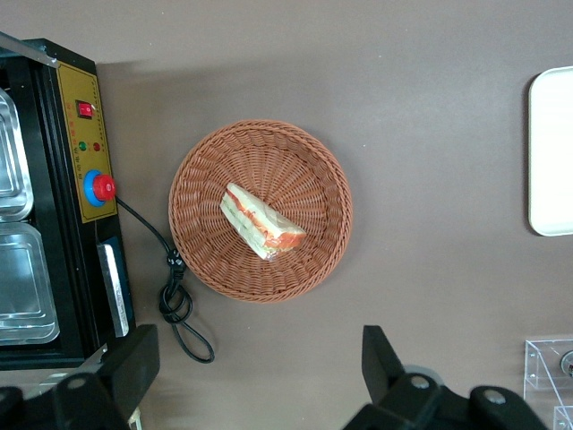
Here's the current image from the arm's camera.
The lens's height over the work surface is 592 mm.
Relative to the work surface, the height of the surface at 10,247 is 102 mm.
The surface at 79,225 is 121 mm above the work surface.
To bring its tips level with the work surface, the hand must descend 441 mm.
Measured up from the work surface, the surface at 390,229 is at 0 mm.
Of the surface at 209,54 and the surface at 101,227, the surface at 209,54 is lower.
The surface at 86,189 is 97 mm above the work surface.
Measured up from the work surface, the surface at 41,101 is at 127 mm.
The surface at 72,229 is 127 mm above the work surface.
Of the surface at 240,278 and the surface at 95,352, the surface at 95,352 is higher.
